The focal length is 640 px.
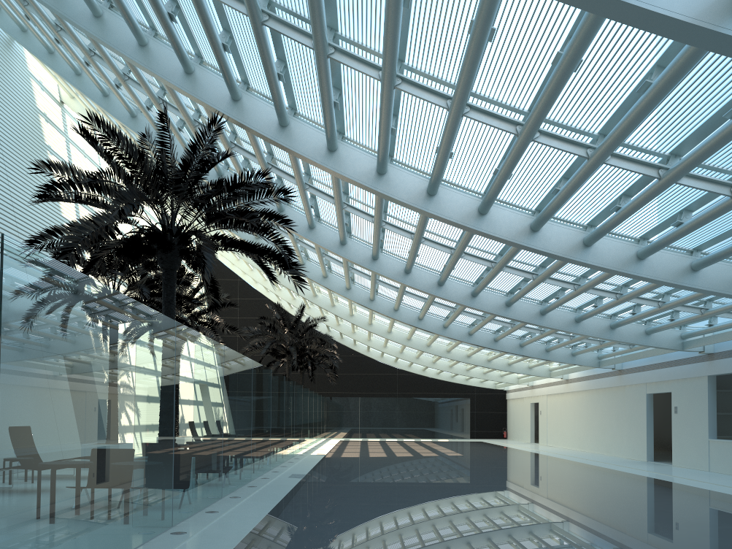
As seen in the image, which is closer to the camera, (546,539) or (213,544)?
(213,544)

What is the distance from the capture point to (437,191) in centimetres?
1151

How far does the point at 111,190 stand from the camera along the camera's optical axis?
11.0 metres

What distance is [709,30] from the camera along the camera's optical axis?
5.41 meters

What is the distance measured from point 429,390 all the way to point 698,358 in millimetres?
24603

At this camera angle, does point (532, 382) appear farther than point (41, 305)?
Yes

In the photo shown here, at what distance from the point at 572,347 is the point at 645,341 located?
6.20 m

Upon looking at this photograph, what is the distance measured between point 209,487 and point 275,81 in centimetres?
634

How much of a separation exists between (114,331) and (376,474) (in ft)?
35.6

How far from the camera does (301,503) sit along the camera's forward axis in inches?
403

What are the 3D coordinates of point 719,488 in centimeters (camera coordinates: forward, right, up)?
(1292, 751, -447)

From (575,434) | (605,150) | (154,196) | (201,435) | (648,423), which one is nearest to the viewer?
(605,150)

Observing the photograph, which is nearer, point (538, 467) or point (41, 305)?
point (41, 305)

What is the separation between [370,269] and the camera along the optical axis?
17546mm

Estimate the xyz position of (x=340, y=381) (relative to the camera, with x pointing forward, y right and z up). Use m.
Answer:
(41.38, -1.68, -6.98)

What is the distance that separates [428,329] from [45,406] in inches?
754

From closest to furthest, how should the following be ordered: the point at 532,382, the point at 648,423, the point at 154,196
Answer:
the point at 154,196
the point at 648,423
the point at 532,382

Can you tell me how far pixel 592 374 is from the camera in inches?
1017

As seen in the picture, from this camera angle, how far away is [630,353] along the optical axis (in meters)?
22.3

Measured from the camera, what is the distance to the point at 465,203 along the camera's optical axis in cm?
1156

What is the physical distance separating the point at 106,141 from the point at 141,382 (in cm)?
535

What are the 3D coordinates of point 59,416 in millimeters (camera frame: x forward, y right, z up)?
(4953, -2447, -1120)

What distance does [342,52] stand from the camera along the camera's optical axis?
29.2 feet
